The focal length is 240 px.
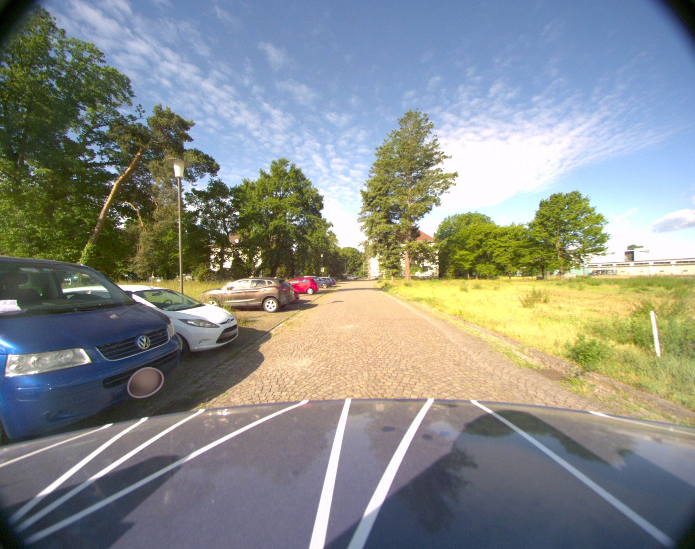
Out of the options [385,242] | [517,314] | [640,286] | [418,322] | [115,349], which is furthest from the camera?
[385,242]

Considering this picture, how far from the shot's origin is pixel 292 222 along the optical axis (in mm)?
47086

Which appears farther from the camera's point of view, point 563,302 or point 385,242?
point 385,242

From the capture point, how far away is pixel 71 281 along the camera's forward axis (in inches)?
134

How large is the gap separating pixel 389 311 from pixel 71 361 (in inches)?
388

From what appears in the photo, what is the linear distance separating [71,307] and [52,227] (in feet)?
114

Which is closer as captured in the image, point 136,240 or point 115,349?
point 115,349

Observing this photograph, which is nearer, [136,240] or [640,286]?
[640,286]

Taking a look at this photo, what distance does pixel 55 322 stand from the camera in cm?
273

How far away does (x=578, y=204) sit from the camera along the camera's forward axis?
29.2m

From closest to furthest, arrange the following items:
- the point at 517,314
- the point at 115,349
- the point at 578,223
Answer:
the point at 115,349 → the point at 517,314 → the point at 578,223

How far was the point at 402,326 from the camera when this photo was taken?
8.10 metres

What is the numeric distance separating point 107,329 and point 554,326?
373 inches

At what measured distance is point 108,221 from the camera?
1005 inches

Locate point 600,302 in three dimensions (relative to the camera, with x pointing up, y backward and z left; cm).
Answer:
(-133, -1301, -1343)

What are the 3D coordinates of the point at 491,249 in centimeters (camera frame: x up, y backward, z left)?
(481, -4217, -2460)

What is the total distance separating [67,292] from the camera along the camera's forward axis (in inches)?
122

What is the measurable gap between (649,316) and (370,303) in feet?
34.6

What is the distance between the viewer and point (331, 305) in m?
13.8

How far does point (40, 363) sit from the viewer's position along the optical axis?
2162 millimetres

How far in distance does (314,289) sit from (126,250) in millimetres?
22418

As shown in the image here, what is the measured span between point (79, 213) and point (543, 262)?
53.9 meters

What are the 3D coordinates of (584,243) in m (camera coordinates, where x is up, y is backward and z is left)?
(3.82, -27.27, -26.34)
